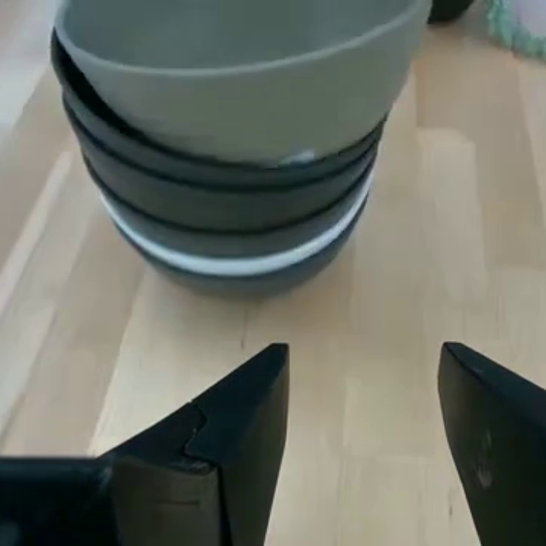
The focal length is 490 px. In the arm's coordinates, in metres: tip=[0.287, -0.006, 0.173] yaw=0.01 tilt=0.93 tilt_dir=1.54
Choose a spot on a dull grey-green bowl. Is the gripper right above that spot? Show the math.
Dull grey-green bowl: at (258, 82)
Spot straight below the gripper: (321, 501)
Offset right in the image ≈ -0.030 m
Offset up in the image ≈ 0.101 m
Image right, in the arm's axes = (cos(yaw), sin(yaw)) = (cos(0.01), sin(0.01)) = (1.000, 0.010)
Image up, in the arm's axes = (-sin(yaw), cos(yaw)) = (-0.010, 1.000)
Move = offset right × image right + offset up × image up = -0.030 × (1.000, 0.010) + 0.101 × (-0.010, 1.000) = (-0.031, 0.101) m
New position = tip + move = (0.287, -0.006) + (-0.031, 0.101) = (0.256, 0.095) m
Length of the move = √((-0.031)² + 0.101²) = 0.106 m
Lined up (within 0.02 m)? 0.106 ≥ 0.02, so no
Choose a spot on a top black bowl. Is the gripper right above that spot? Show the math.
Top black bowl: at (203, 172)
Spot straight below the gripper: (321, 501)
Offset right in the image ≈ -0.053 m
Offset up in the image ≈ 0.097 m
Image right, in the arm's axes = (cos(yaw), sin(yaw)) = (cos(0.01), sin(0.01)) = (1.000, 0.010)
Image up, in the arm's axes = (-sin(yaw), cos(yaw)) = (-0.010, 1.000)
Move = offset right × image right + offset up × image up = -0.053 × (1.000, 0.010) + 0.097 × (-0.010, 1.000) = (-0.054, 0.096) m
New position = tip + move = (0.287, -0.006) + (-0.054, 0.096) = (0.233, 0.090) m
Length of the move = √((-0.054)² + 0.096²) = 0.110 m
Lined up (within 0.02 m)? 0.110 ≥ 0.02, so no
